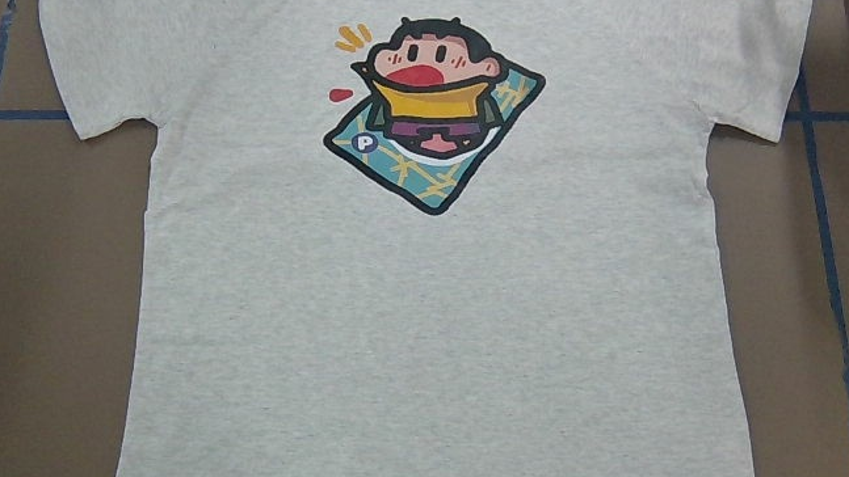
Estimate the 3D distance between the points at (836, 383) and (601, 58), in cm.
37.8
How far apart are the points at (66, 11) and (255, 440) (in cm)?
48.0
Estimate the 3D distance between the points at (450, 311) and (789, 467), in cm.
32.0
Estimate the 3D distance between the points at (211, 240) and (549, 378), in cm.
33.2
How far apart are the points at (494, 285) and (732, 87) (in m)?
0.315
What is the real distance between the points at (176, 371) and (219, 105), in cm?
26.4
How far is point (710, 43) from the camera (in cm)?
92.7
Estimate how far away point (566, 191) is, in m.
0.865
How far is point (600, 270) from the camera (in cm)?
84.3
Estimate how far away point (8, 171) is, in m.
0.872
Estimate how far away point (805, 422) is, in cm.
79.6
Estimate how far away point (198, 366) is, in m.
0.807
